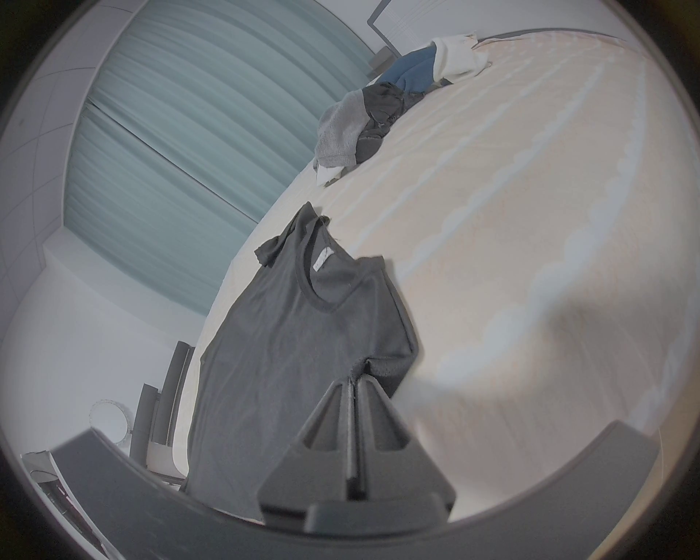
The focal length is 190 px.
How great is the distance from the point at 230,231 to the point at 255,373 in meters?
1.759

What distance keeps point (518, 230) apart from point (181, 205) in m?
2.083

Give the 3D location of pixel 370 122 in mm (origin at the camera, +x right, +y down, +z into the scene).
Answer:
(45, -337, 332)

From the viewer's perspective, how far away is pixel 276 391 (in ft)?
0.543

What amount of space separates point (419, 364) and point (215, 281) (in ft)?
7.784

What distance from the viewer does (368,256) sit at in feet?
0.553

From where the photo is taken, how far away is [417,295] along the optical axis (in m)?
0.117

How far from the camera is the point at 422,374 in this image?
90mm

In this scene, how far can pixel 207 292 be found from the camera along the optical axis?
195.3 centimetres

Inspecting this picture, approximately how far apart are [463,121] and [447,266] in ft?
0.702

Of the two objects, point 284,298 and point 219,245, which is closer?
point 284,298

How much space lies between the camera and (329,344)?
0.480 ft

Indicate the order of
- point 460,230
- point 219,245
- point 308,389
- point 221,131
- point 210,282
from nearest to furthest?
point 460,230, point 308,389, point 221,131, point 219,245, point 210,282

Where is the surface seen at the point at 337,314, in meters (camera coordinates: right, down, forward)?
(-0.010, 0.029, 0.157)

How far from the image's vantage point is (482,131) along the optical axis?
0.140 m

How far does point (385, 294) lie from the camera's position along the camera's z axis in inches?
5.00

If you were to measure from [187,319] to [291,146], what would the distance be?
7.373 feet

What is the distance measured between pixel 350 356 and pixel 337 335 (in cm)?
2.4

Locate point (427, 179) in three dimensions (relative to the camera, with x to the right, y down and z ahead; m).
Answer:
(0.078, -0.100, 0.167)

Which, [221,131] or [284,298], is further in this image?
[221,131]

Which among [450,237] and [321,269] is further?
[321,269]

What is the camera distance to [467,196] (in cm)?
12.3

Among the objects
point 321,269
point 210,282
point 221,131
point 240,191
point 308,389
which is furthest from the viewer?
point 210,282
